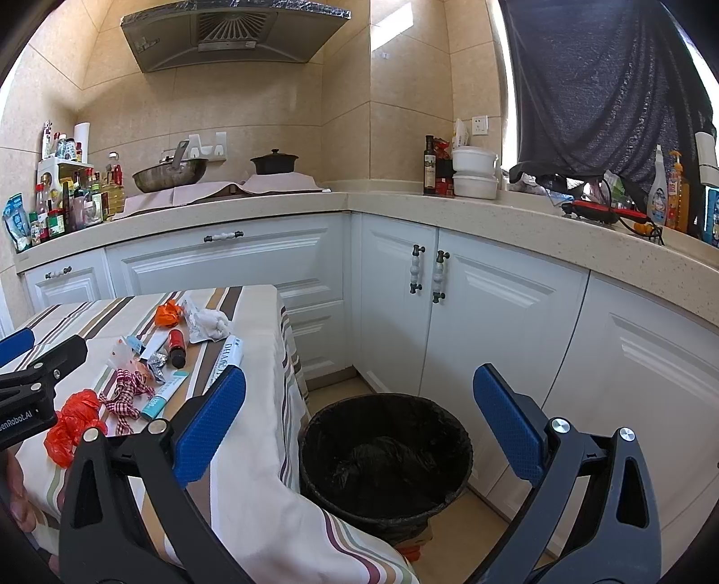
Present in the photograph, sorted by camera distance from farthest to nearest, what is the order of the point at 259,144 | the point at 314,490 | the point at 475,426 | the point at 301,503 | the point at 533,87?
the point at 259,144 → the point at 533,87 → the point at 475,426 → the point at 314,490 → the point at 301,503

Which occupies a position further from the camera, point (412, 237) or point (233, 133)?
point (233, 133)

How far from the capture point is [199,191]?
0.708 meters

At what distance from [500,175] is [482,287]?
677 millimetres

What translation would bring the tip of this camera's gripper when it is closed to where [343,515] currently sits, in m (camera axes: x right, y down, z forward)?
(-0.022, 0.249, 0.136)

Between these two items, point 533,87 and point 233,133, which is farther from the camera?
point 233,133

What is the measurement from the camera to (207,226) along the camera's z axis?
68.5cm

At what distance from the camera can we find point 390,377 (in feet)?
2.851

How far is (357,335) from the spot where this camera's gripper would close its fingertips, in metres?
0.913

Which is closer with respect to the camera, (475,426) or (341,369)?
(475,426)

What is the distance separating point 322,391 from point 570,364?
3.080ft

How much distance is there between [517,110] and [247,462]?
1344mm

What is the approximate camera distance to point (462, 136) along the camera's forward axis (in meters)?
0.973

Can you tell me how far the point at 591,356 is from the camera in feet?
1.014

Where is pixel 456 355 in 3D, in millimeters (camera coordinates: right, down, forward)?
(218, 147, 591)

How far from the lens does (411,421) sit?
0.478 meters

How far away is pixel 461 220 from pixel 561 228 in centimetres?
20.2

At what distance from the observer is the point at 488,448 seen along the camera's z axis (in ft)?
1.703

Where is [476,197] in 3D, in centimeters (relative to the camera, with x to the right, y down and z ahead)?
(41.9, -33.4, 90.4)

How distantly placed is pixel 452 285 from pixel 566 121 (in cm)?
81.6

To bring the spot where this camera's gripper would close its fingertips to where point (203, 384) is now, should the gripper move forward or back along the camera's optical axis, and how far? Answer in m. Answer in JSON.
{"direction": "forward", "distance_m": 0.131}

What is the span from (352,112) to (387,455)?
3.819 ft

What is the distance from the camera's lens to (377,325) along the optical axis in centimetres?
88.4

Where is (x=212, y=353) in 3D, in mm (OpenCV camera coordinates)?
(-191, 82, 316)

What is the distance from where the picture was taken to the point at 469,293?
1.746ft

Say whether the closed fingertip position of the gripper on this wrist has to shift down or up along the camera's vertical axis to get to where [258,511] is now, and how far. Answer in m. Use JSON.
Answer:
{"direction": "down", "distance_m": 0.117}

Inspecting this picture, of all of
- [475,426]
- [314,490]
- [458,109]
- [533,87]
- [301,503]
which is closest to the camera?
[301,503]
